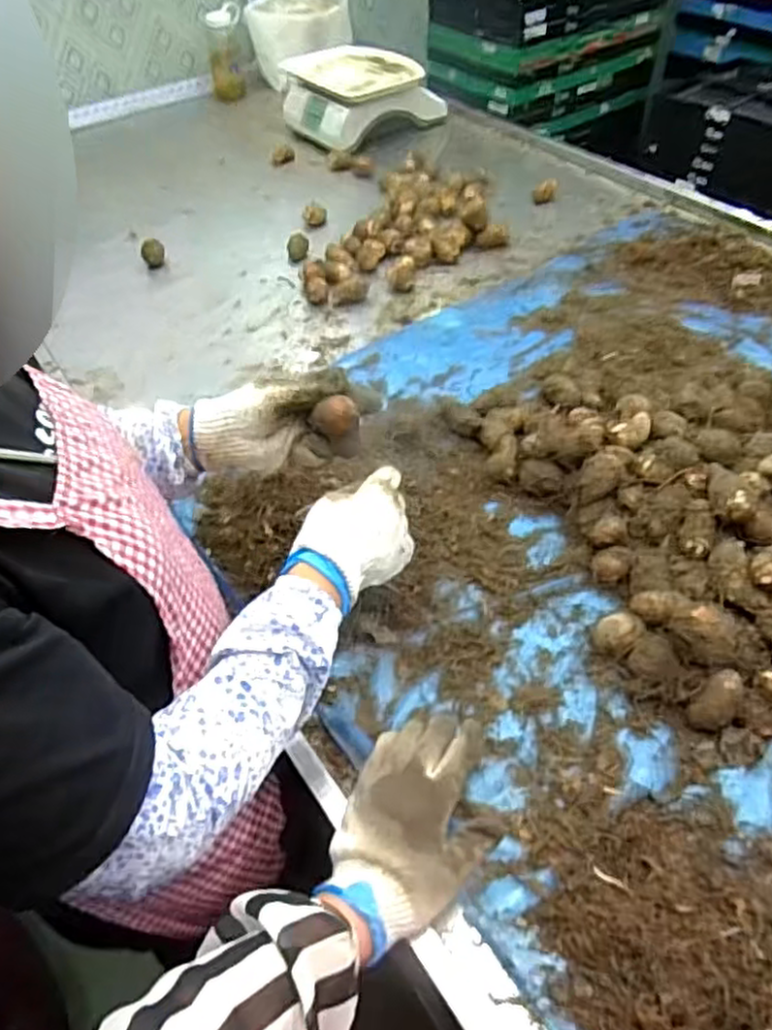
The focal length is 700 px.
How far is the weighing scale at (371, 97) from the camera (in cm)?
155.5
